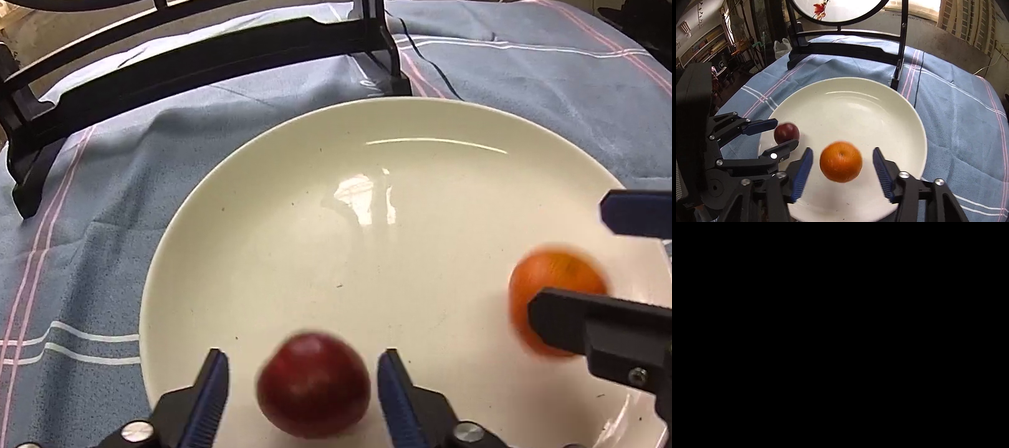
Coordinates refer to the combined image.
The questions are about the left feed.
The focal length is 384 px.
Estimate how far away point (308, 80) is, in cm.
33.1
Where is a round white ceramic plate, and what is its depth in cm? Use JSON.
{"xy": [370, 154], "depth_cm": 22.6}
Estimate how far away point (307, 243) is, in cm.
19.9
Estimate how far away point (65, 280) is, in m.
0.20
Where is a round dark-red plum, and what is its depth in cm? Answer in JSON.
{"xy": [312, 385], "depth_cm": 11.6}
